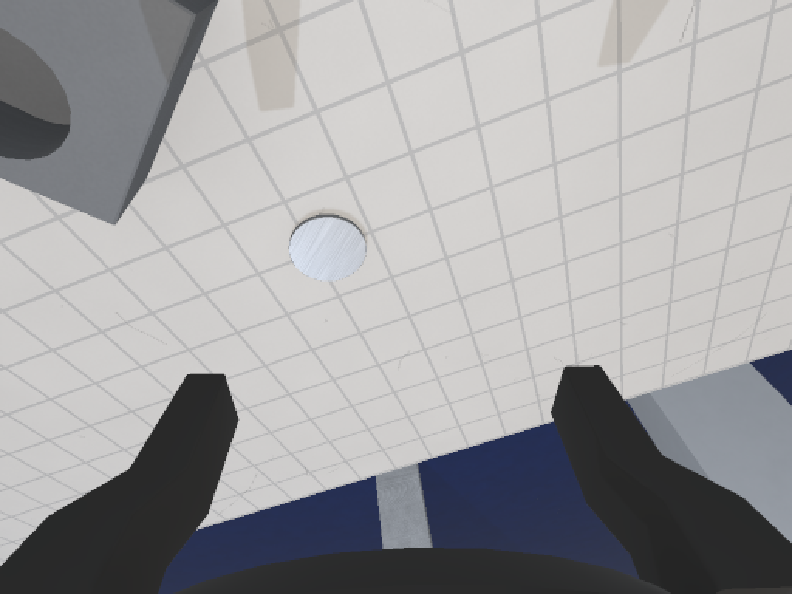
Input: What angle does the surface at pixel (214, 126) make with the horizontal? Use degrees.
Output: 0
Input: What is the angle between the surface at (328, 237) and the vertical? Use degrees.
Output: 90
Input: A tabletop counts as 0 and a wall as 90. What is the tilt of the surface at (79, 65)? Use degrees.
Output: 0
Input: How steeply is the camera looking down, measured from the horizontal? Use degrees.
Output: 50
